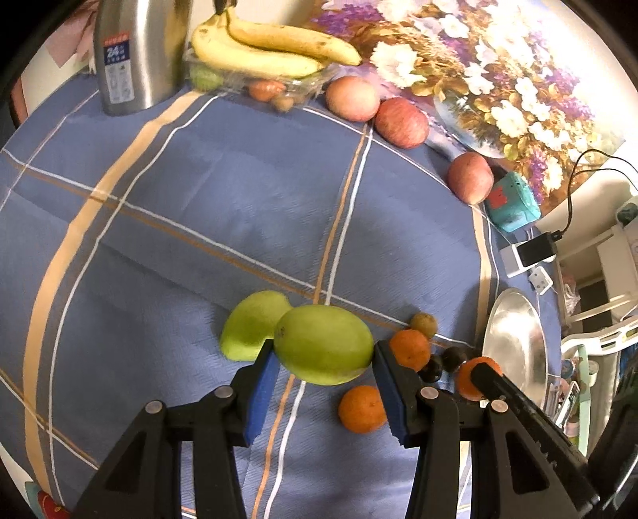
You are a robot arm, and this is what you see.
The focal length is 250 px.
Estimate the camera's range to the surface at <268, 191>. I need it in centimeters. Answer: 20.5 cm, roughly.
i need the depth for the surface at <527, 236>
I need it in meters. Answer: Somewhere near 0.414 m.
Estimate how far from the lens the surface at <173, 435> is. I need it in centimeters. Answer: Somewhere near 5.9 cm.
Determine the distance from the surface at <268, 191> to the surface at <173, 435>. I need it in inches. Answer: My estimate is 7.8 in.
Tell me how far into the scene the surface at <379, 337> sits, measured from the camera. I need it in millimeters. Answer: Around 201 mm.
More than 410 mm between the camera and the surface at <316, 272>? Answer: no
